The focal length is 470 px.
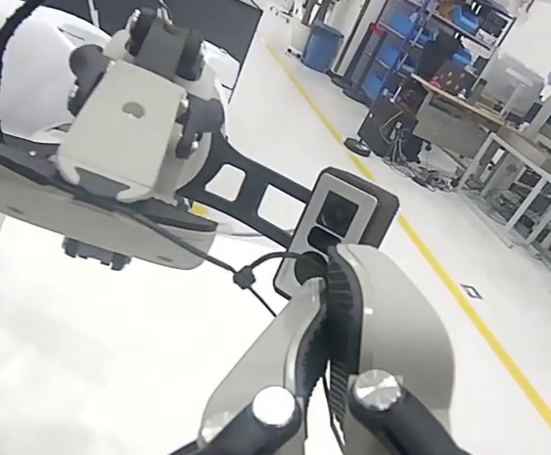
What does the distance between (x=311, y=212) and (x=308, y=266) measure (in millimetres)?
24

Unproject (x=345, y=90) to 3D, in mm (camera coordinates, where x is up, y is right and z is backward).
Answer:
(1627, 862, -5627)

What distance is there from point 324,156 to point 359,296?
12.848 feet

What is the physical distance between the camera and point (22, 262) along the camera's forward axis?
1.929ft

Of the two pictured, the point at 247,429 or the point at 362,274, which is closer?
the point at 247,429

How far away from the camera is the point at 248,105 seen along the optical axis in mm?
4243

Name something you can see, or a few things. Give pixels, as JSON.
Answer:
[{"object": "strand", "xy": [258, 268]}]

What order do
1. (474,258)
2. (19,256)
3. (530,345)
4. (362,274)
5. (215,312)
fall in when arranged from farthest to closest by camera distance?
1. (474,258)
2. (530,345)
3. (215,312)
4. (19,256)
5. (362,274)

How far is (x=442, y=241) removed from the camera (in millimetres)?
3438

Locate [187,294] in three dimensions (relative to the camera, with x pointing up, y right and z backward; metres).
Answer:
(-0.093, -0.123, -0.676)

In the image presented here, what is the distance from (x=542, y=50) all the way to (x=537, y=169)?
2.329 m

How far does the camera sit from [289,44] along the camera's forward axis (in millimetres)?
6237

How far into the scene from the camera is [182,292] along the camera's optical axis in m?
0.676

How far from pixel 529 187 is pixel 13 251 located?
4730 millimetres

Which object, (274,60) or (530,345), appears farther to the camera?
(274,60)

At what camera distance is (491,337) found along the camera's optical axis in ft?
8.203

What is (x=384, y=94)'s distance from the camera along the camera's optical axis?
15.500ft

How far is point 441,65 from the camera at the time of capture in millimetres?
4720
